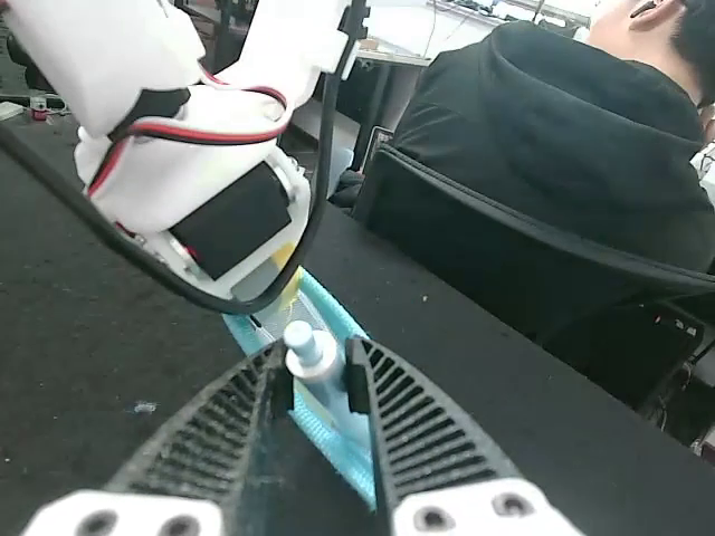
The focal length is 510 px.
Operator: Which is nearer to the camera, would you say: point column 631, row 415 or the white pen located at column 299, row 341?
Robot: The white pen located at column 299, row 341
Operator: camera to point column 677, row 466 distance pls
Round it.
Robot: 16 in
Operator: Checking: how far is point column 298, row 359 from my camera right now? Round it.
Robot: 5 in
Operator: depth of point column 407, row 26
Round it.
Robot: 100 in
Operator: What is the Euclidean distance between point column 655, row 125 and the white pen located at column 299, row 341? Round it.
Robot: 24 in
